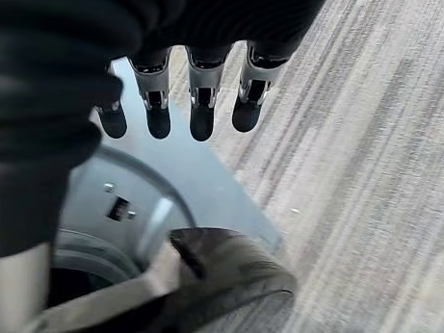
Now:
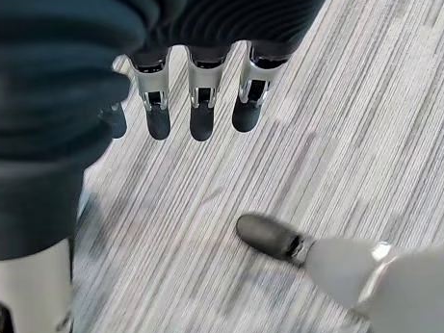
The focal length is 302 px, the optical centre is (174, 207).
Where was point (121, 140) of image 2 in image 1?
[310, 176]
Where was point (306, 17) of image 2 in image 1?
on the gripper
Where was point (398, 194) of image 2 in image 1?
out of view
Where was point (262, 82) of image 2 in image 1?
on the gripper
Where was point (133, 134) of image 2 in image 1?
[325, 170]
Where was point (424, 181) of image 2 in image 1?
out of view
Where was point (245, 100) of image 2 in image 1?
on the gripper
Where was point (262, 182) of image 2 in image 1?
out of view
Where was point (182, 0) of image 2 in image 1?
on the gripper
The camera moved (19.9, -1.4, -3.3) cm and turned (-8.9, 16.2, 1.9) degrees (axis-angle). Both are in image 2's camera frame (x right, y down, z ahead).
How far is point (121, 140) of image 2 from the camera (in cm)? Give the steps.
Match in image 1: (310, 176)
Lens distortion: small
Without the rotation = (310, 176) rotated by (8.9, -16.2, -1.9) degrees = (217, 129)
Parallax in x = 217 - 121 = 96 px
Pixels from centre = 217 - 174 = 43 px
Depth = (focal length * move right - pixels from centre * move ahead) / parallax = (302 * 19.9 - 43 * (-3.3)) / 96 = (6009.8 - (-141.9)) / 96 = 6151.7 / 96 = 64.1 cm
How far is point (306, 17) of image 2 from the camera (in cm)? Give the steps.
Match in image 1: it moves with the camera, so can't triangulate
Depth ≈ 8.3 cm
